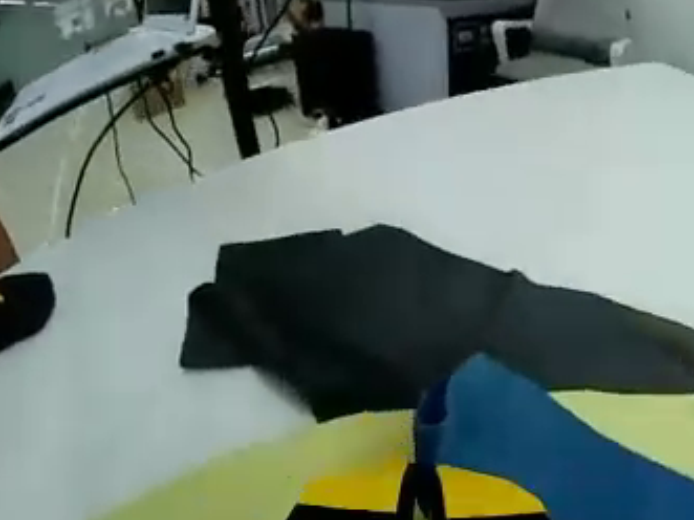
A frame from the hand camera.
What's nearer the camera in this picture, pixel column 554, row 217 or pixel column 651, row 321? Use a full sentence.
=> Checking pixel column 554, row 217 against pixel column 651, row 321, the one with less depth is pixel column 651, row 321.
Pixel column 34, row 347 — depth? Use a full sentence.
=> From where the picture was taken, pixel column 34, row 347 is about 0.257 m away.
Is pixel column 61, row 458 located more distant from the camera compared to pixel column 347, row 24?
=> no
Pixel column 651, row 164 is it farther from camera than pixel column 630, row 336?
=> yes
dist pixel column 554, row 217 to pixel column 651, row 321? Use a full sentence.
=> Pixel column 554, row 217 and pixel column 651, row 321 are 0.117 m apart.
